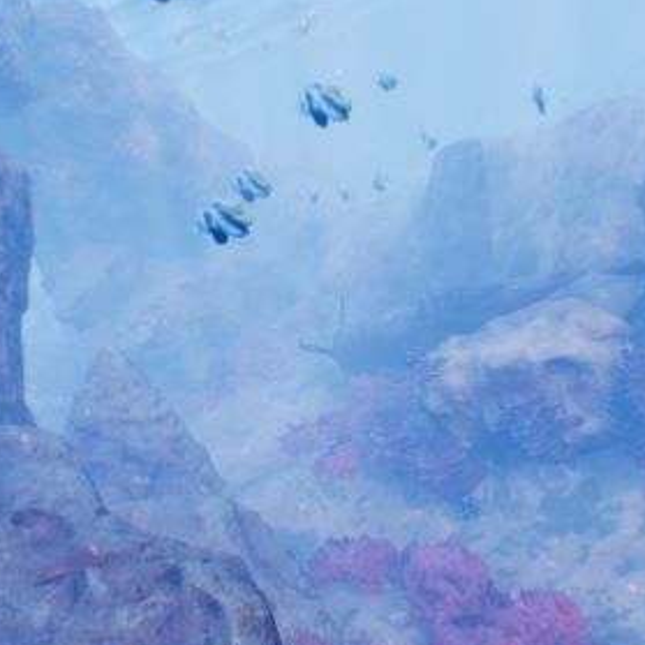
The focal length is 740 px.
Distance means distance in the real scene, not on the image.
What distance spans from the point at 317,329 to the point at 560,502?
13.8 meters

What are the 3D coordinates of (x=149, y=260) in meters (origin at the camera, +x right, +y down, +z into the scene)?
(-6.35, -2.23, 26.76)

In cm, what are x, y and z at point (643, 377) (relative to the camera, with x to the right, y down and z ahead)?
(566, 101, 1330)

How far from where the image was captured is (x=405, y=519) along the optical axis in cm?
1446

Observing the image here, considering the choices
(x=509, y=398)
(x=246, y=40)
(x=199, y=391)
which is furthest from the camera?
(x=246, y=40)

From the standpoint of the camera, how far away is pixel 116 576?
6906 mm

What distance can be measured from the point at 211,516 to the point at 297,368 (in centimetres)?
1168

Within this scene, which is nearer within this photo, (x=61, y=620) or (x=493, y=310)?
(x=61, y=620)

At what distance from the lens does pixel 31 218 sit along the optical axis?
13799 mm

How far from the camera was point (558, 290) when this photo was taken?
52.3 feet

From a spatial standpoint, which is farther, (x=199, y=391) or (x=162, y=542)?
(x=199, y=391)

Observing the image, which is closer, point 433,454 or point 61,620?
point 61,620

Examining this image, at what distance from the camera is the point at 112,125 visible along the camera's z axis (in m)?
24.1

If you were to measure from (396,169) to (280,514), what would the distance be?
1879 inches

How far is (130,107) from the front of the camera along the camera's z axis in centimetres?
2414

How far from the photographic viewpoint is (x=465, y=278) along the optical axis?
19.7m

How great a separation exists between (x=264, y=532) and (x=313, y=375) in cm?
986

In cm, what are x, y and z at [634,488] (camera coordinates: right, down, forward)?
(519, 280, 1248)

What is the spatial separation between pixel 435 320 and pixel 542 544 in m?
6.98

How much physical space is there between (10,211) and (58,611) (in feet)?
26.9

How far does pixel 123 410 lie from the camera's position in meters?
15.2

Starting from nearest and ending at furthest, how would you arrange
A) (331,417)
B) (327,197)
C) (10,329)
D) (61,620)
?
1. (61,620)
2. (10,329)
3. (331,417)
4. (327,197)

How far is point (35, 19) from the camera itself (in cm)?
2197
